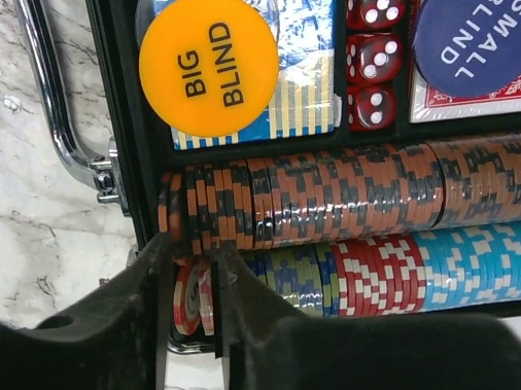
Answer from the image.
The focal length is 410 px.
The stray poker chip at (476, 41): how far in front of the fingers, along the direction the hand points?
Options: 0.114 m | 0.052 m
0.052 m
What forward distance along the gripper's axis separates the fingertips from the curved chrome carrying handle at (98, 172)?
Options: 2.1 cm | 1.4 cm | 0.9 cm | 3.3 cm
3.3 cm
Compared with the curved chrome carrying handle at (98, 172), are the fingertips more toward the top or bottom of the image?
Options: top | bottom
bottom
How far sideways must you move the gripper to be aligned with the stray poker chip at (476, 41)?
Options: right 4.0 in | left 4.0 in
right 4.0 in
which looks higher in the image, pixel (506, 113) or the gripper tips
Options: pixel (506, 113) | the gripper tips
pixel (506, 113)
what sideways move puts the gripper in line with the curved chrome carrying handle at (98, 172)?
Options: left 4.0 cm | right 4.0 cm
left 4.0 cm
